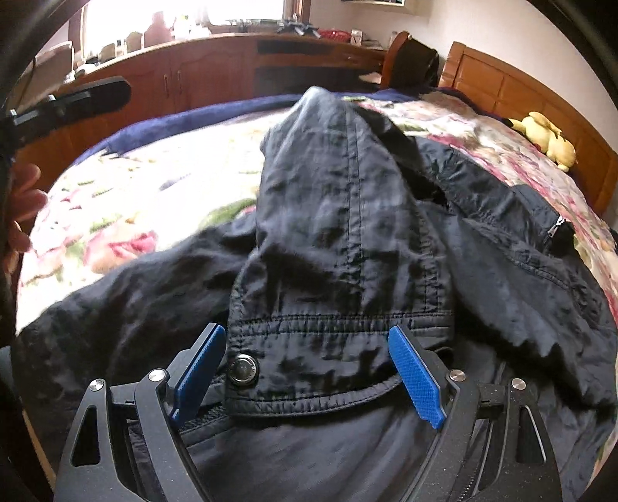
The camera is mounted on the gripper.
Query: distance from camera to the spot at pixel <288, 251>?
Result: Roughly 11.2 centimetres.
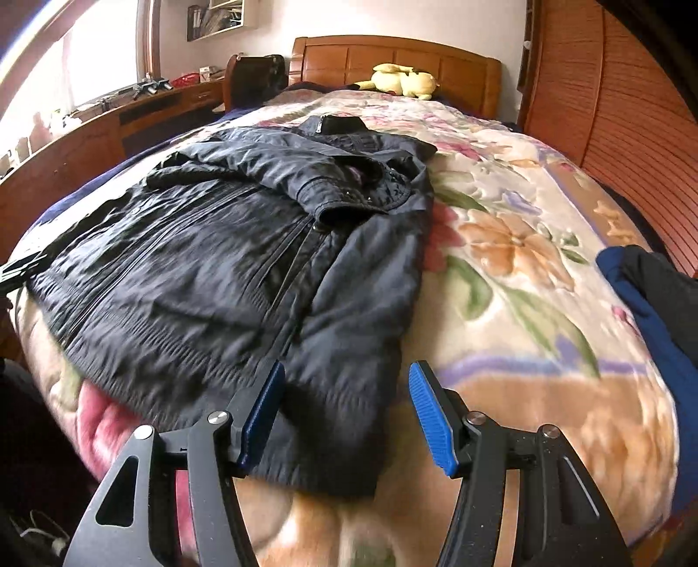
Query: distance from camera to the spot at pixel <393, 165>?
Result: Roughly 33.9 centimetres.
